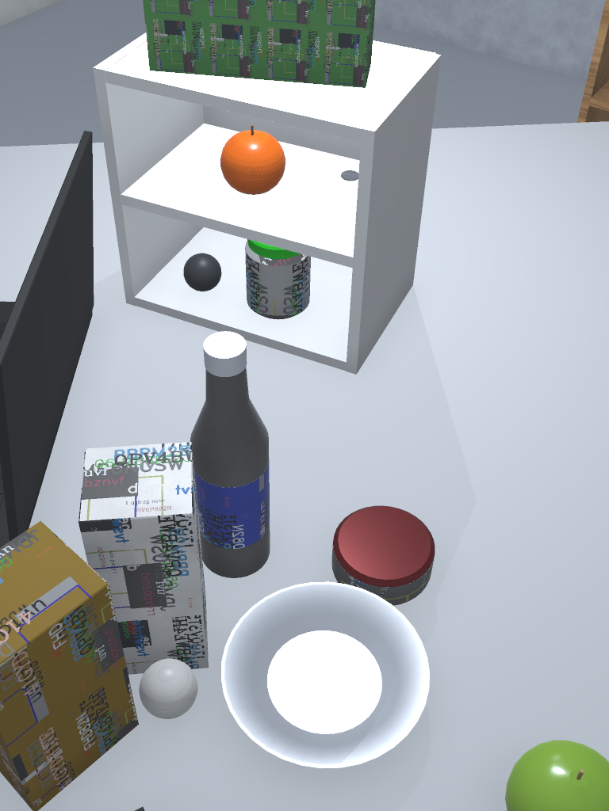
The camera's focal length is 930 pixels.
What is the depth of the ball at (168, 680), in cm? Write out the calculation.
Physical size ≈ 4.1 cm
Edge pixels: (168, 659), (168, 718)
Size in pixels = 718 − 659 = 59 px
Depth = focal length × physical size ÷ size in pixels = 930 × 4.1 ÷ 59 = 64.6 cm
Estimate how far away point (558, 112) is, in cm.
351.2
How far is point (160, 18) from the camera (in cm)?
83.5
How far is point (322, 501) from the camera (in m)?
0.850
